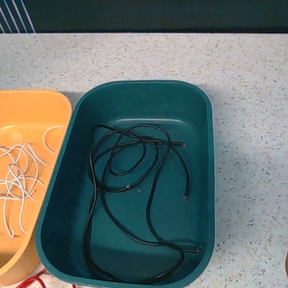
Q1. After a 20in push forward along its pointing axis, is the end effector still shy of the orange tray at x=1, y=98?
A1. No

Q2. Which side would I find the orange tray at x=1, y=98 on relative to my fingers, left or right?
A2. Left

